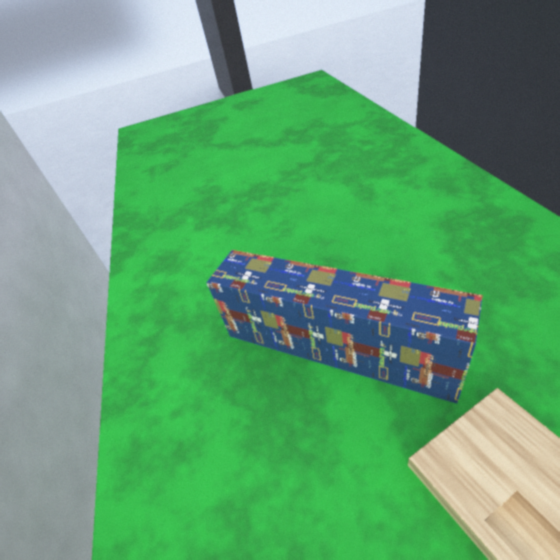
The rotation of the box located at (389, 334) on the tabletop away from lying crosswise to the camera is 25°.
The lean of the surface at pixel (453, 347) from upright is 0°.
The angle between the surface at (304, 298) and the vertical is 88°.
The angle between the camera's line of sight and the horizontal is 43°.
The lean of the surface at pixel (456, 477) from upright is 90°.
